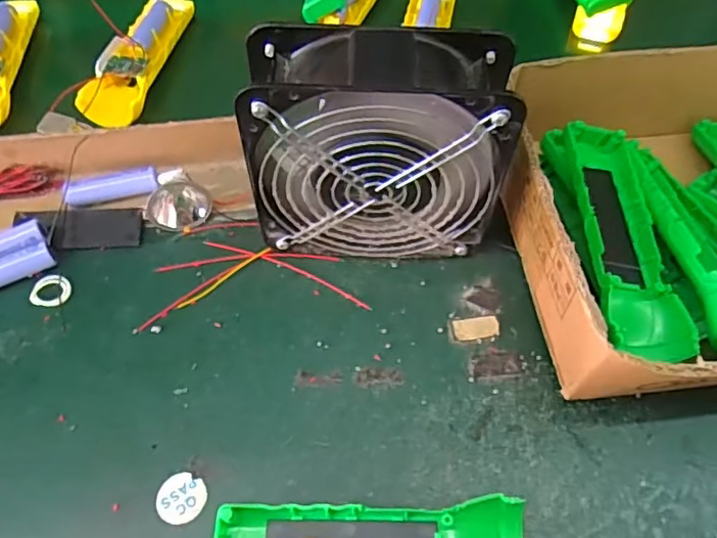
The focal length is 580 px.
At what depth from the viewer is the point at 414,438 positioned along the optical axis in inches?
13.64

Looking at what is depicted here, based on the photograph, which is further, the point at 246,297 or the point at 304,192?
the point at 246,297

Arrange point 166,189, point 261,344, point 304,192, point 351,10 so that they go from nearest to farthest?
point 304,192
point 261,344
point 166,189
point 351,10

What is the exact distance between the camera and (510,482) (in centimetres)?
33.3

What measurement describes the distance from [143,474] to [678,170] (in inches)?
17.37

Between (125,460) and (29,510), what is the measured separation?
0.180 feet

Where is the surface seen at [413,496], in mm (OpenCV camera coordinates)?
(31, 129, 330)

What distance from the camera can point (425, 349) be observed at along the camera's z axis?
37.5 centimetres

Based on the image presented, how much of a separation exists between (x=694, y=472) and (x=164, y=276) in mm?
355

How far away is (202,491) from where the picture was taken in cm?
33.2

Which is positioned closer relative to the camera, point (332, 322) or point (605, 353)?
point (605, 353)

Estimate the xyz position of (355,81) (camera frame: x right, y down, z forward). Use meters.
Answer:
(-0.001, -0.094, 0.290)

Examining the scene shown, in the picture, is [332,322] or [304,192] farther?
[332,322]

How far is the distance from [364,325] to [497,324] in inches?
3.47

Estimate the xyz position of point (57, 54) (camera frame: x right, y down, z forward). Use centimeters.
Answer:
(-44.8, -31.8, 86.2)

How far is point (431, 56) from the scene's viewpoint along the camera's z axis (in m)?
0.31

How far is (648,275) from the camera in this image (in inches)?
13.51

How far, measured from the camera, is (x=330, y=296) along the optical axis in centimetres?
39.5

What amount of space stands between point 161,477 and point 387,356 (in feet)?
0.50

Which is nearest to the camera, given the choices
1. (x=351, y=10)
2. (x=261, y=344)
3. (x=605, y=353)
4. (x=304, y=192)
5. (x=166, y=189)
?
(x=605, y=353)

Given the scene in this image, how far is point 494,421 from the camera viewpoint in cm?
35.2

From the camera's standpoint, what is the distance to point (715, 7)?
2.903 ft

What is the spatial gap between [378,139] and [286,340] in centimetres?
14.7
